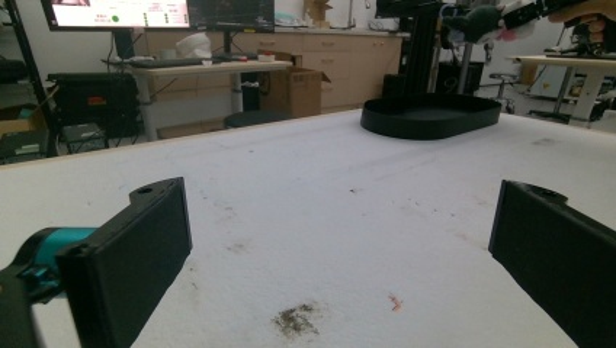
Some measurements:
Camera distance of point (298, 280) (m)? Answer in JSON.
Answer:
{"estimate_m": 0.191}
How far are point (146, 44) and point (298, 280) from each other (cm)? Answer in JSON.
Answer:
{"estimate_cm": 208.2}
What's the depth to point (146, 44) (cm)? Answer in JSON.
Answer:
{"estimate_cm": 184.6}
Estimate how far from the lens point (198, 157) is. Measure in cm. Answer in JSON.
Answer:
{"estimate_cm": 37.9}
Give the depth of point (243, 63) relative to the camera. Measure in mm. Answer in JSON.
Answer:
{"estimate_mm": 1668}
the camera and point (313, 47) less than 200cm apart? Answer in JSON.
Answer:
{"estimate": false}
